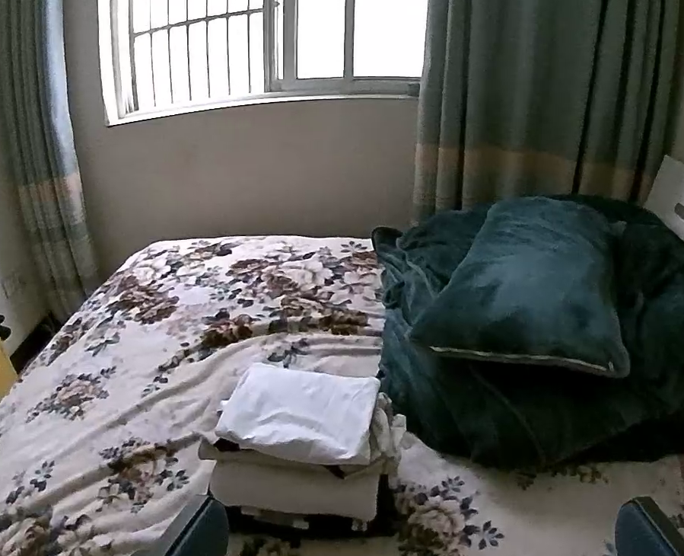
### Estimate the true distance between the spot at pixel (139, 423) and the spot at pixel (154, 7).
~1.98 m

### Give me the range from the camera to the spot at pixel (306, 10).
~1.79 m

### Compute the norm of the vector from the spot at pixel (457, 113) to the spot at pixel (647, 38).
~0.81 m

